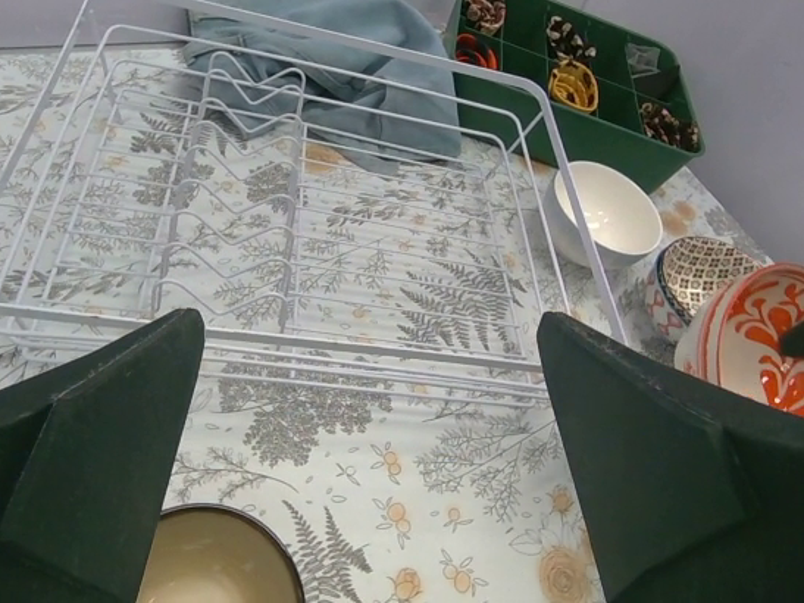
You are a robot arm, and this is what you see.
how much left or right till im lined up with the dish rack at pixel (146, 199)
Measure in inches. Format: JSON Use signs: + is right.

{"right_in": -7.6}

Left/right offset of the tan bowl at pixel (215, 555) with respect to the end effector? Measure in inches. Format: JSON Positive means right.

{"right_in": -3.5}

